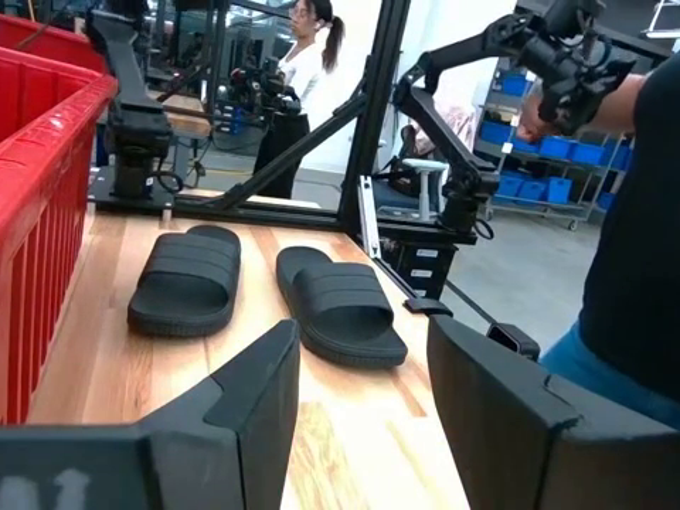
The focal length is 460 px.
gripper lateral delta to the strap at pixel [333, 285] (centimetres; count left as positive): +0.4
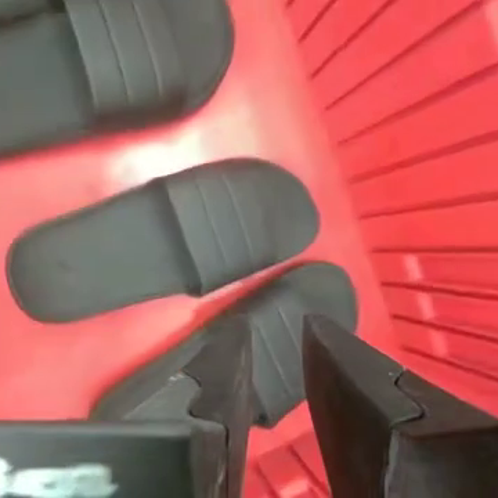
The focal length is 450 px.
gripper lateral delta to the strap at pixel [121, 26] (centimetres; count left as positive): +8.9
